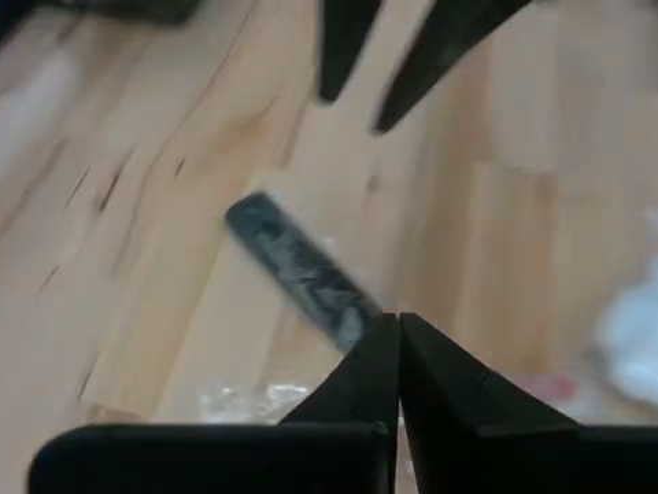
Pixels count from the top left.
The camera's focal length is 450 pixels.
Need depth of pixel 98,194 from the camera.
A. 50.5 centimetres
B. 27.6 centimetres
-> B. 27.6 centimetres
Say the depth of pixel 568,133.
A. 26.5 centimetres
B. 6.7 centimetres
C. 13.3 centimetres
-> A. 26.5 centimetres
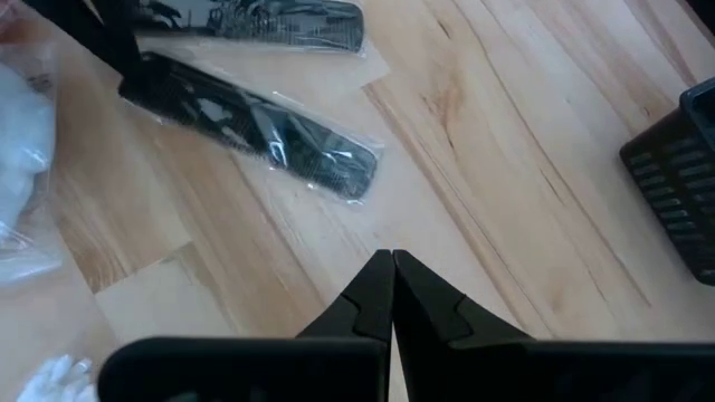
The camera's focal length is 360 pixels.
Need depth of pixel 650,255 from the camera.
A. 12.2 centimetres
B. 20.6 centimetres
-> B. 20.6 centimetres
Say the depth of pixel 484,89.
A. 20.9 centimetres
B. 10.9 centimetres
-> A. 20.9 centimetres
